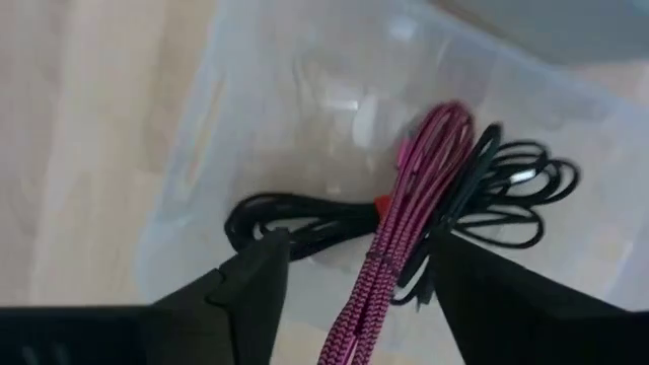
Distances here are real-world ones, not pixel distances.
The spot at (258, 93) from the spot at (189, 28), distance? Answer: 49 millimeters
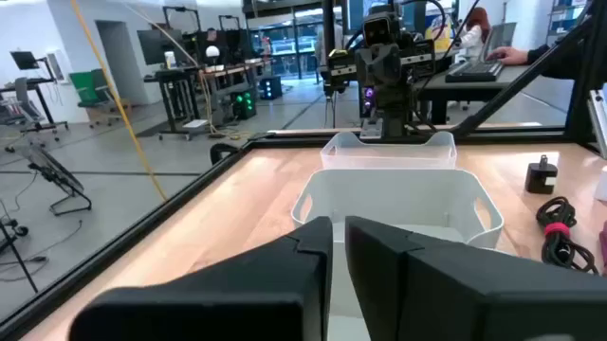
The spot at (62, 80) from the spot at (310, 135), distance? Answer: 5810 millimeters
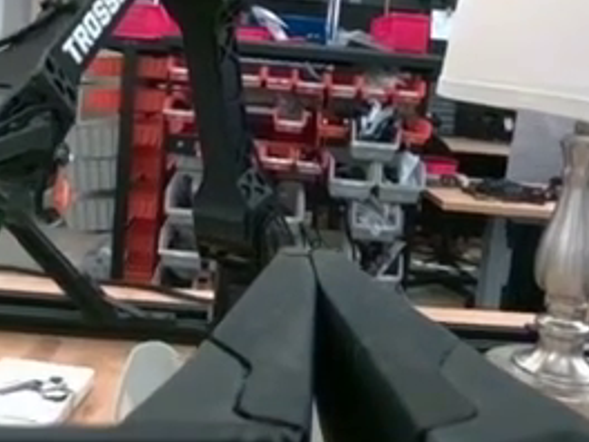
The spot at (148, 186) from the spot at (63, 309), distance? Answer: 1739 millimeters
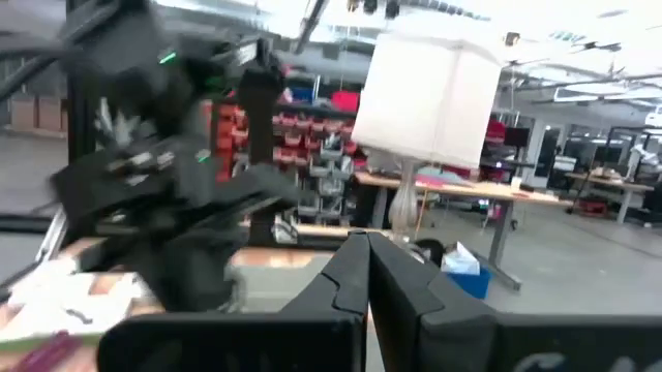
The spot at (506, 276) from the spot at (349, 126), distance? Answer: 1772 millimeters
